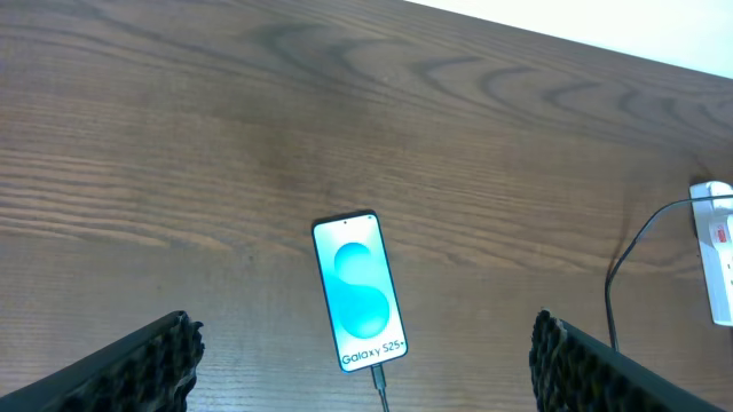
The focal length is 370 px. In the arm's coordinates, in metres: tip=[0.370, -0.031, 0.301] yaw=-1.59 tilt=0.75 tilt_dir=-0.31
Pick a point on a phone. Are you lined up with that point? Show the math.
Phone: pixel (370, 339)
Where the gripper would land if lowered straight down: (289, 311)
Offset right in the picture ≈ 0.085 m
Offset up in the picture ≈ -0.027 m
Picture right, in the arm's axes = (cos(yaw), sin(yaw)) = (cos(-1.59), sin(-1.59)) = (-0.019, -1.000)
Picture up, in the arm's axes = (-sin(yaw), cos(yaw)) = (1.000, -0.019)
Move = offset right × picture right + offset up × picture up = 0.085 × (-0.019, -1.000) + (-0.027) × (1.000, -0.019) = (-0.029, -0.084) m
New position = tip + move = (0.370, -0.031) + (-0.029, -0.084) = (0.341, -0.115) m
Length of the move = √((-0.029)² + (-0.084)²) = 0.089 m
Lined up (within 0.02 m)? 0.089 ≥ 0.02, so no
